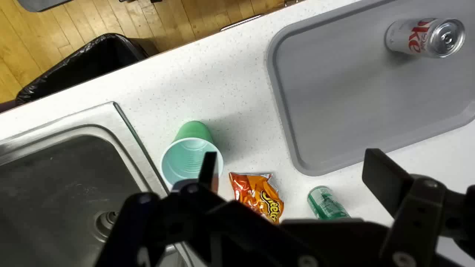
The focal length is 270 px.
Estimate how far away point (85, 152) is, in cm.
59.8
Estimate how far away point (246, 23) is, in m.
0.444
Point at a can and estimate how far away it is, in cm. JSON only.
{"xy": [429, 37], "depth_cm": 38.4}
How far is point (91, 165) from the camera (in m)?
0.616
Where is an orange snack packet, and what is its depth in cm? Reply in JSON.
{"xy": [256, 194], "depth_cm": 51.6}
